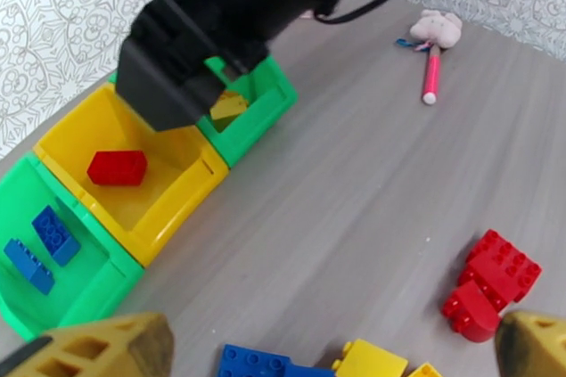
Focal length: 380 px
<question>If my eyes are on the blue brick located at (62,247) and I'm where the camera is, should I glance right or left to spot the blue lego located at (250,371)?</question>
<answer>right</answer>
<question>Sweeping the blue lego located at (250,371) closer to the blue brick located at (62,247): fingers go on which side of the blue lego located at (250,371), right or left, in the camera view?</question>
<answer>right</answer>
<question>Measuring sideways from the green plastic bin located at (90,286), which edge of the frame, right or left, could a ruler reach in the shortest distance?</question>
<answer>left</answer>
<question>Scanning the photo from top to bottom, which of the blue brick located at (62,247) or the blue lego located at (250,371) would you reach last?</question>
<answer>the blue lego</answer>
